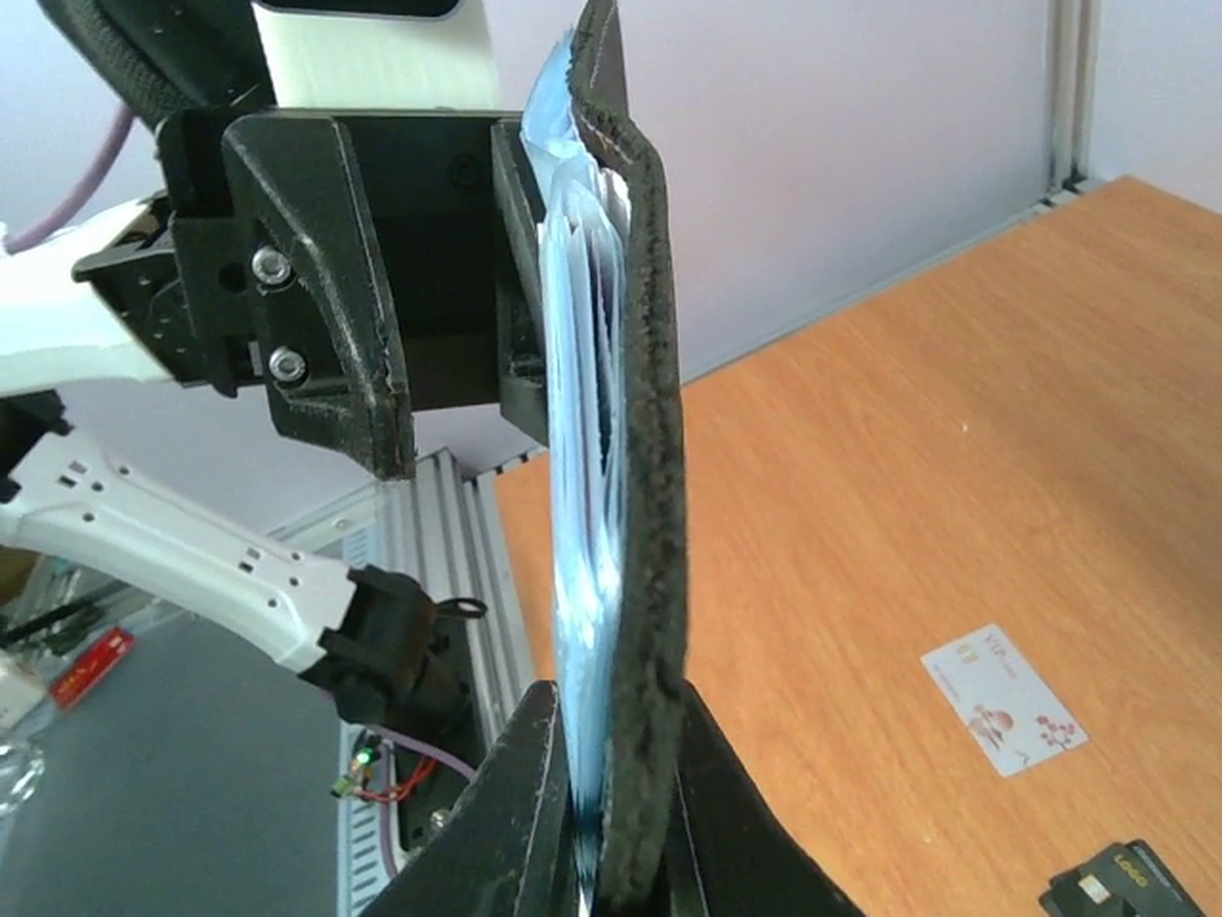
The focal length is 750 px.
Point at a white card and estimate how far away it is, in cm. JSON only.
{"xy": [1003, 702], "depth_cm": 45.1}
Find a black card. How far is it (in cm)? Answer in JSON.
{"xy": [1121, 879], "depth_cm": 37.4}
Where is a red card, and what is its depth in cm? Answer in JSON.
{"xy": [111, 648], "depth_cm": 78.8}
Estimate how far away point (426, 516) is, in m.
0.761
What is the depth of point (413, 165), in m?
0.159
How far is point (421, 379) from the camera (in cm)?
18.3
